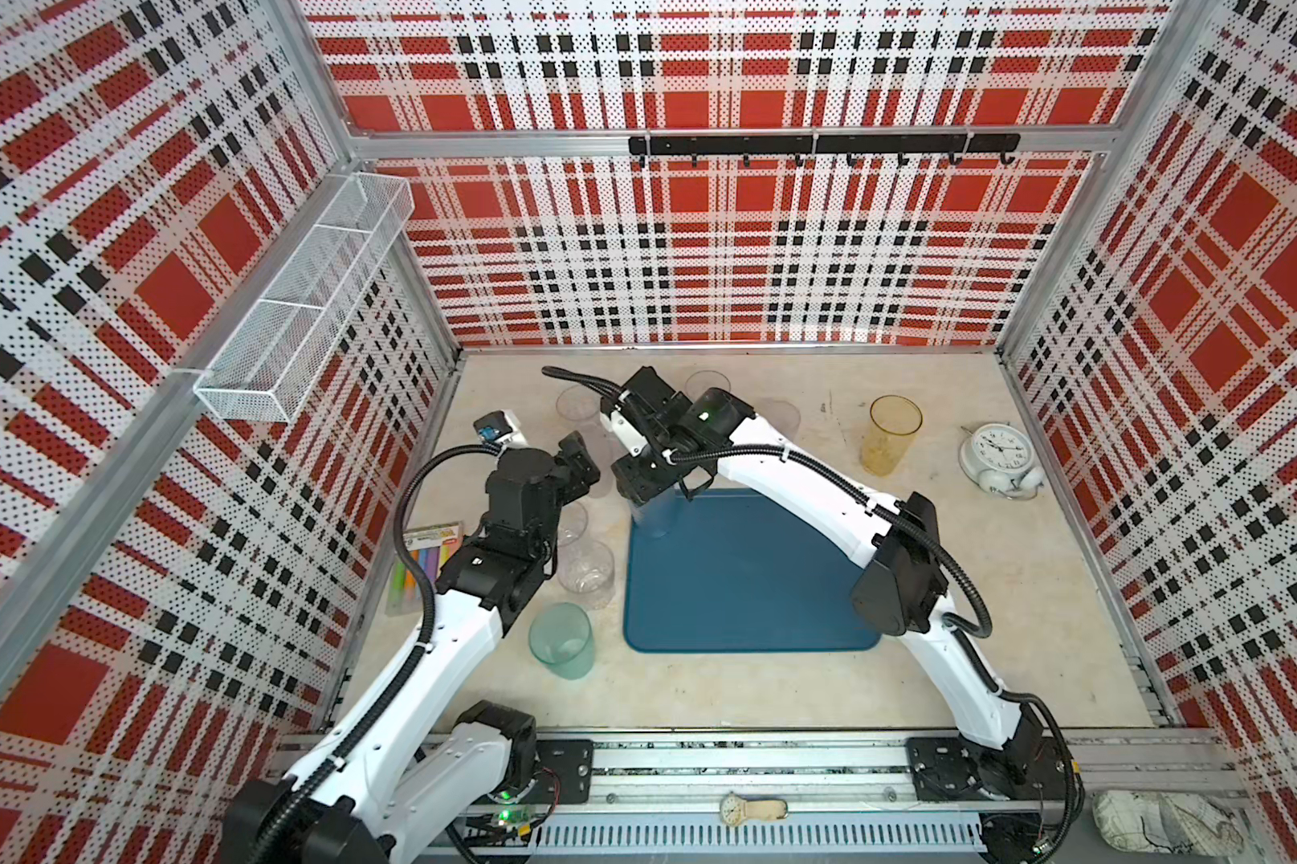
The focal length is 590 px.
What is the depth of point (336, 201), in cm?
83.9
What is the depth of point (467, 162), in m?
0.952
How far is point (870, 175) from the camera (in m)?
0.986
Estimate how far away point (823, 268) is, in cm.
114.6
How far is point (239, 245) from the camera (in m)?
0.732
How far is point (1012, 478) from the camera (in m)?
0.986
